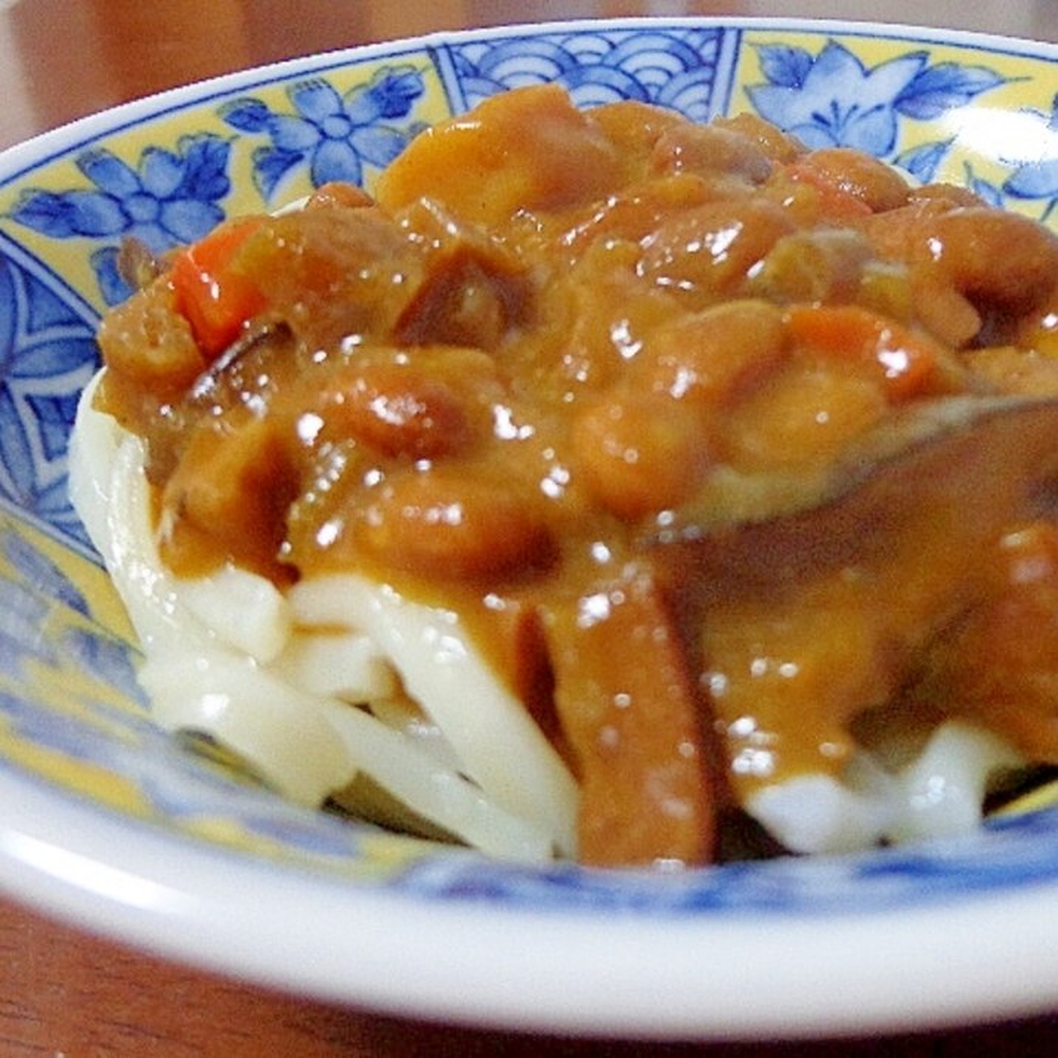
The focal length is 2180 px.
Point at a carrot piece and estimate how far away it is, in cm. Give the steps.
Position in the image: (866, 343)
Edges: (786, 311), (933, 373)
Size in pixels = √((933 − 786)² + (373 − 311)²) = 160 px
Real size ≈ 1.4 cm
Depth = focal length × real size ÷ size in pixels = 2180 × 1.4 ÷ 160 = 19.1 cm
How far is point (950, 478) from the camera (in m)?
0.184
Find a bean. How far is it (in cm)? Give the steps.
Position in the image: (452, 528)
Edges: (359, 517), (550, 538)
Size in pixels = √((550 − 359)² + (538 − 517)²) = 192 px
Real size ≈ 1.6 cm
Depth = focal length × real size ÷ size in pixels = 2180 × 1.6 ÷ 192 = 18.2 cm
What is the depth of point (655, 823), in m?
0.175
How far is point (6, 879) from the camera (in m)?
0.151
